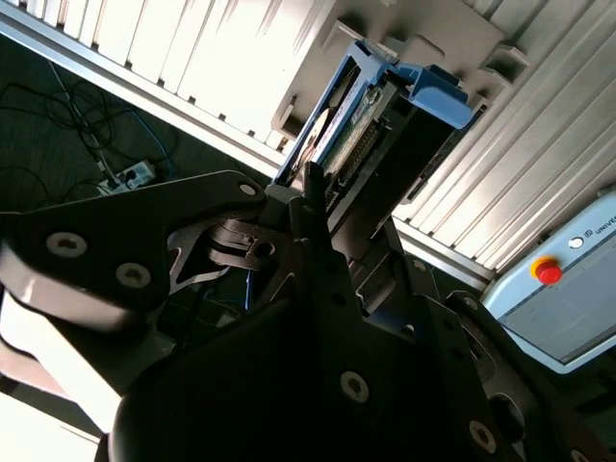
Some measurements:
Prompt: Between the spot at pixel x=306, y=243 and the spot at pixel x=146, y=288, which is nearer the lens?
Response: the spot at pixel x=146, y=288

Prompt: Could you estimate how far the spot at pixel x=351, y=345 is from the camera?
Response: 78 mm

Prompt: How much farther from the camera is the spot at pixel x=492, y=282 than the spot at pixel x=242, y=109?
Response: 93 mm

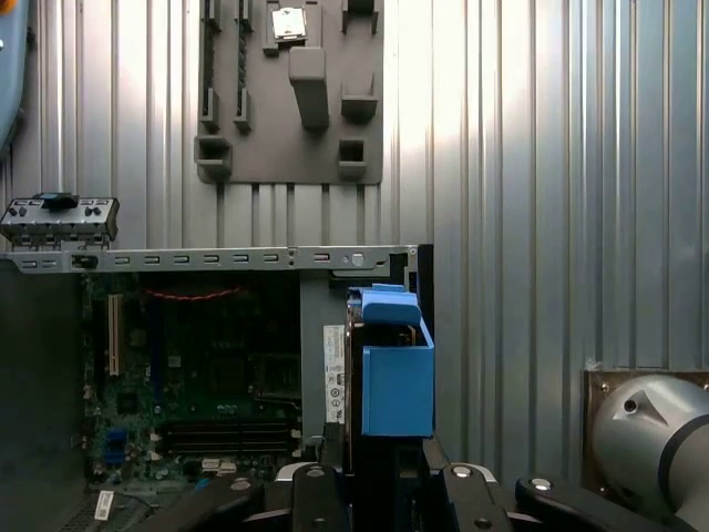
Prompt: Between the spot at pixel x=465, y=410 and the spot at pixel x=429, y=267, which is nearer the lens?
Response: the spot at pixel x=429, y=267

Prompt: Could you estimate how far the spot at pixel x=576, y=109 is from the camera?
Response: 507 mm

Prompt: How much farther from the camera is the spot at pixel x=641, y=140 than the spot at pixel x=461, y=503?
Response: 414 mm

